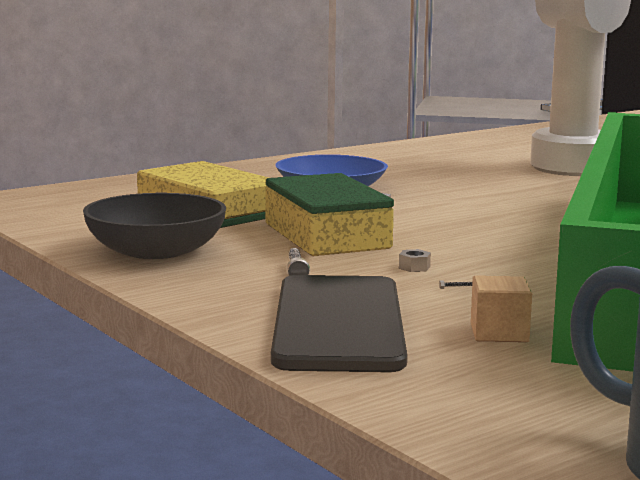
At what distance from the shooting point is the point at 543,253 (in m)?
0.81

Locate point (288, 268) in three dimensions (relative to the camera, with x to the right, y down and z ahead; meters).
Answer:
(-0.020, 0.018, 0.736)

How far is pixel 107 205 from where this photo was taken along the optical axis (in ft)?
2.71

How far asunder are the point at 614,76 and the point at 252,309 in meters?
1.39

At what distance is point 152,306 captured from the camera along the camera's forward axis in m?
0.69

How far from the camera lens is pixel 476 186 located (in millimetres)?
1024

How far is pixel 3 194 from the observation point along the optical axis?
973 millimetres

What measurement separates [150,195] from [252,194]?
83mm

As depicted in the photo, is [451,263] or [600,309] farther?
[451,263]

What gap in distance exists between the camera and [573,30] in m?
1.05

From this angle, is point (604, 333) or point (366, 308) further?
point (366, 308)

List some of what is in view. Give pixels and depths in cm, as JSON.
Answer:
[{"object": "cube", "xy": [501, 309], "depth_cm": 63.0}, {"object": "nut", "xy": [414, 260], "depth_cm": 76.2}]

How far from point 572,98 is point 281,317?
1.715 ft

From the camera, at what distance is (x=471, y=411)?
54.3 centimetres

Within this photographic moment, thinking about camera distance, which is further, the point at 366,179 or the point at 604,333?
the point at 366,179

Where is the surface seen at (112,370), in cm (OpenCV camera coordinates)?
(-49.3, 31.0, 273.8)

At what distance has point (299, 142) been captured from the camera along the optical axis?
387.0 centimetres

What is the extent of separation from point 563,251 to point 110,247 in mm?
327
